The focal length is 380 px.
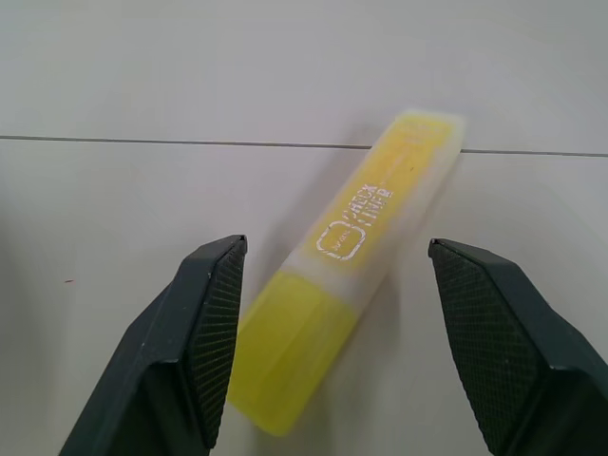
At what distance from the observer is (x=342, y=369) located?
0.352ft

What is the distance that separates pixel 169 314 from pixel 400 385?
0.223ft

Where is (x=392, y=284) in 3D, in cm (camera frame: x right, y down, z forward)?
(3.1, 1.9, 12.3)

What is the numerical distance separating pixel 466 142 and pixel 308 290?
0.10 meters

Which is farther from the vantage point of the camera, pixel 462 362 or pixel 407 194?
pixel 407 194

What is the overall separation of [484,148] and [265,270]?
106 mm

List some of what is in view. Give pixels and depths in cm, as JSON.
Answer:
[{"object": "yellow highlighter", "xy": [352, 276], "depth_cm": 10.6}]

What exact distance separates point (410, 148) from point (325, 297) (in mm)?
67

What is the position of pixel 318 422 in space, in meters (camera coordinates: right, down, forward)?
(0.005, 0.052, 0.099)

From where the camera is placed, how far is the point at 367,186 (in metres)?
0.13

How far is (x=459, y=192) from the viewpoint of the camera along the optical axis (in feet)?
0.47

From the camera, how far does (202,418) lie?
0.208 ft

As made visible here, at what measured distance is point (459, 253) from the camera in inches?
3.47

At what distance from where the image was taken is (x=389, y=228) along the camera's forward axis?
11.6 centimetres

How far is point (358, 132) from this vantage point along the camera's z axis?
0.17 meters

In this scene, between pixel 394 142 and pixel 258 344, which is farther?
pixel 394 142

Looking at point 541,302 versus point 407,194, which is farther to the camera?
point 407,194

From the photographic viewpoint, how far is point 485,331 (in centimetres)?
7.1
